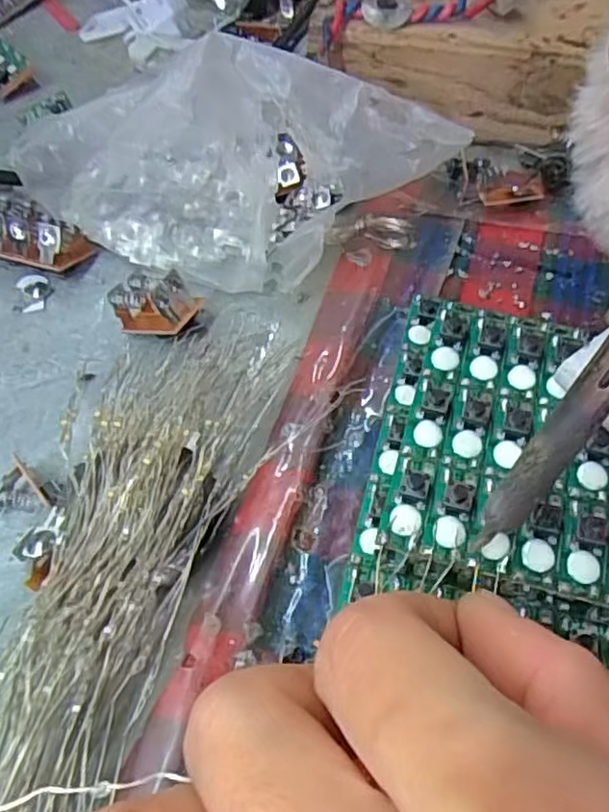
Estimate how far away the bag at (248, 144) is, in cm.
21.8
